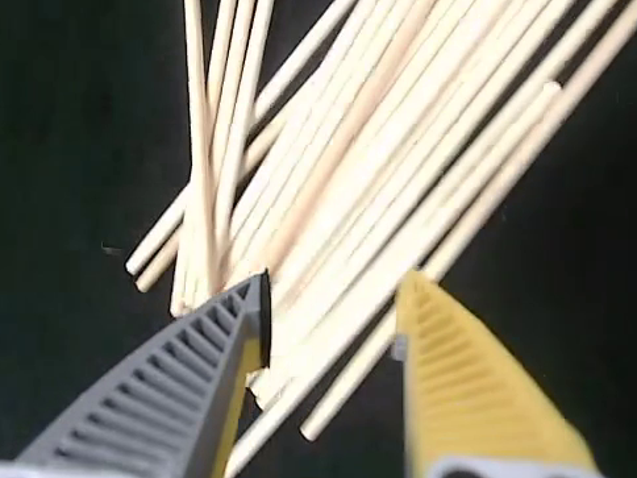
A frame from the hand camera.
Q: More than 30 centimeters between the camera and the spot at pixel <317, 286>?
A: no
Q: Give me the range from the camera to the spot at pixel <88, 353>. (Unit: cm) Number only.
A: 23.1
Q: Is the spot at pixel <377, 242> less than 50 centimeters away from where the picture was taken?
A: yes
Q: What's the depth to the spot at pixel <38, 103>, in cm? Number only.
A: 23.4
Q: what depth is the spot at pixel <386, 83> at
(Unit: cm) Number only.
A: 20.9
